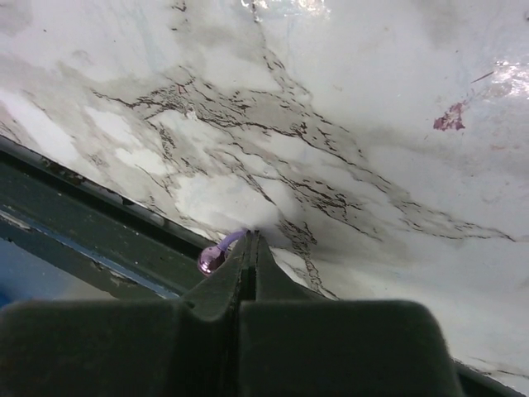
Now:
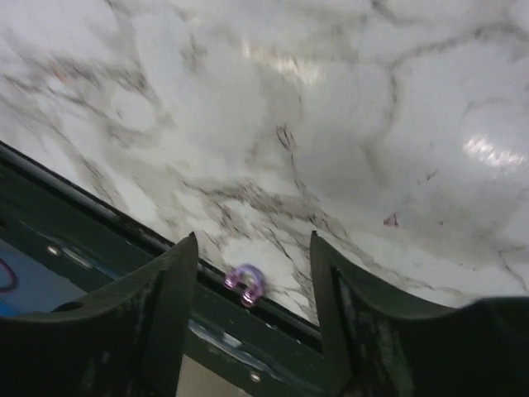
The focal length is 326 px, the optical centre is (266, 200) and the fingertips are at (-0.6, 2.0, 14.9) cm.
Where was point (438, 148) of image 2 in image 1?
out of view
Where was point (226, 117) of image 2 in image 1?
out of view
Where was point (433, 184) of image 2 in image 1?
out of view
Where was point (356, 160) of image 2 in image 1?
out of view
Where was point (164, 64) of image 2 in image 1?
out of view
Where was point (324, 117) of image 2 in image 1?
out of view
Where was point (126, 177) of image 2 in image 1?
[15, 94]
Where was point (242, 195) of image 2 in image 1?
[182, 101]
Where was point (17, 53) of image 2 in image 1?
out of view
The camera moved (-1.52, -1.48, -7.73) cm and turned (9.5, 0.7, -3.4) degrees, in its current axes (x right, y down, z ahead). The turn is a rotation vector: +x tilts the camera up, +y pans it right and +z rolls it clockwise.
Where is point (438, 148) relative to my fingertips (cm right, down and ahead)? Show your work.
In image 1: out of view, so can't triangulate
Depth ~ 13.8 cm
Right of the camera = (x - centre x) * depth / focal length = (438 - 266) * 13.8 / 326 = 7.3 cm
Down from the camera = (y - centre y) * depth / focal length = (148 - 200) * 13.8 / 326 = -2.2 cm
Offset = (right, down, depth) - fingertips = (7.3, -2.2, 13.8) - (-0.6, 2.0, 14.9) = (7.9, -4.2, -1.1) cm
Would the fingertips close on that exact spot? no
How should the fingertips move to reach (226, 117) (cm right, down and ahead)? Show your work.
In image 1: out of view, so can't triangulate
Depth ~ 17.2 cm
Right of the camera = (x - centre x) * depth / focal length = (226 - 266) * 17.2 / 326 = -2.1 cm
Down from the camera = (y - centre y) * depth / focal length = (117 - 200) * 17.2 / 326 = -4.4 cm
Offset = (right, down, depth) - fingertips = (-2.1, -4.4, 17.2) - (-0.6, 2.0, 14.9) = (-1.5, -6.4, 2.3) cm
Would the fingertips close on that exact spot? no
